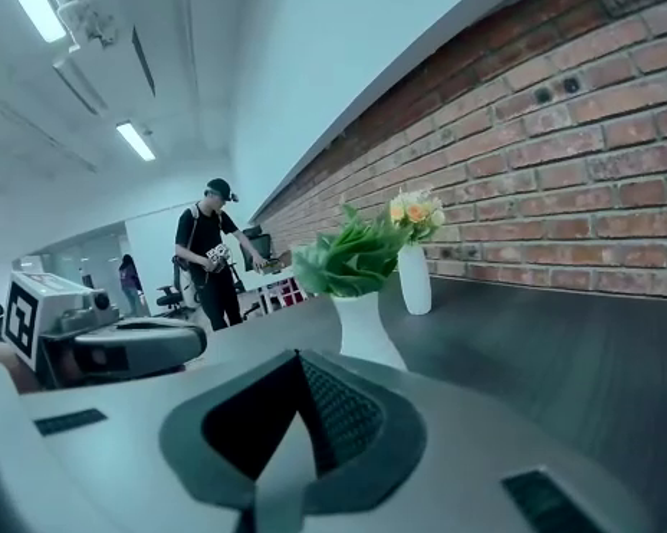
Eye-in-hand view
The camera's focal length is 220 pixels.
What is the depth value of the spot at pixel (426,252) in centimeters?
Maybe 79.2 centimetres.
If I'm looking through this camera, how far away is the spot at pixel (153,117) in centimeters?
Its depth is about 193.5 centimetres.
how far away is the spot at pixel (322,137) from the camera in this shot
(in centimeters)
89.7 centimetres, roughly.
